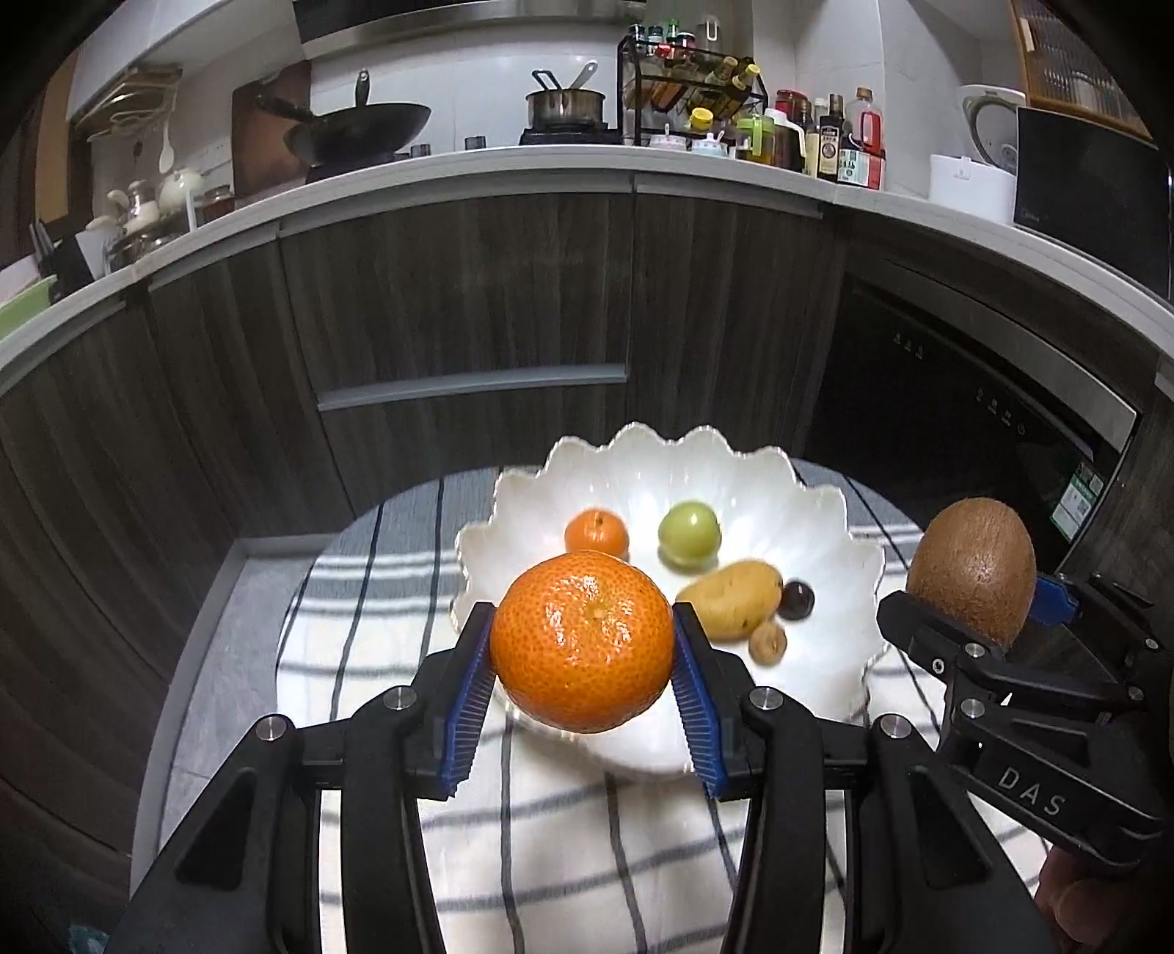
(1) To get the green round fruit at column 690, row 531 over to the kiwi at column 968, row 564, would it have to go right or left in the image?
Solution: Right.
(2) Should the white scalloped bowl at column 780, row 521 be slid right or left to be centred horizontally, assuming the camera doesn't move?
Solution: Left.
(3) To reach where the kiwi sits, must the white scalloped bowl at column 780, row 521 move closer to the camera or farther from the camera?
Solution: Closer.
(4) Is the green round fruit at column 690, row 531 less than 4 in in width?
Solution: Yep.
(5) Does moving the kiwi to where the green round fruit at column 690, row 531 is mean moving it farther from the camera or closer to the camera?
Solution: Farther.
